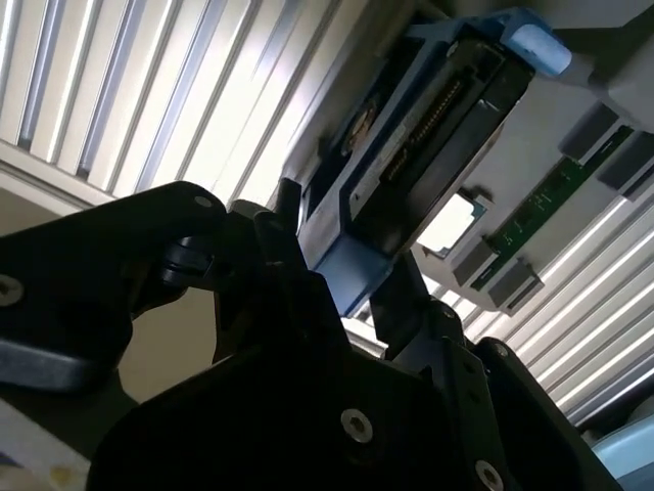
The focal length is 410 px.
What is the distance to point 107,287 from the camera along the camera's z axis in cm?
7.2

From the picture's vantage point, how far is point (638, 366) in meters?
0.37

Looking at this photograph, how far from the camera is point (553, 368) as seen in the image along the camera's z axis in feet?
1.21

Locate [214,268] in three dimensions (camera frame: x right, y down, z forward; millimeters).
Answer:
(-27, 6, 98)

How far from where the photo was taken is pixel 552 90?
24.5cm

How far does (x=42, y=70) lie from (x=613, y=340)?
48.2 cm

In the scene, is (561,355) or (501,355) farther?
(561,355)

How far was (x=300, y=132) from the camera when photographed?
0.872 ft

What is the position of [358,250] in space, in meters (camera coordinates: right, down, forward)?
(0.010, 0.002, 0.127)

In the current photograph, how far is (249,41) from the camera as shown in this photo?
0.791 ft

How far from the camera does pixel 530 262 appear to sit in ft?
0.99

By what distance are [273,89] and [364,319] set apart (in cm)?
19.5

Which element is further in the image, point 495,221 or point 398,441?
point 495,221

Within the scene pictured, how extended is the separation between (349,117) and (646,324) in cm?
31.2

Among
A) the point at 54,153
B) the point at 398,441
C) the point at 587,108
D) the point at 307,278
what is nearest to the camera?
the point at 398,441

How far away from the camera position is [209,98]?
25.7 centimetres

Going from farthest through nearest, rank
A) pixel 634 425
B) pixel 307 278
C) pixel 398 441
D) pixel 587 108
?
pixel 634 425 > pixel 587 108 > pixel 307 278 > pixel 398 441

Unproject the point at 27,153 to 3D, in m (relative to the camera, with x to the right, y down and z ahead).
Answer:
(-0.208, -0.063, 0.279)

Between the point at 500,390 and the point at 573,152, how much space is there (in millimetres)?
209

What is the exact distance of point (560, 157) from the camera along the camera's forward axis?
0.27 m

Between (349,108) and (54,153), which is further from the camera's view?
(54,153)

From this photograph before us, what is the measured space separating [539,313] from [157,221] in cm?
33.4
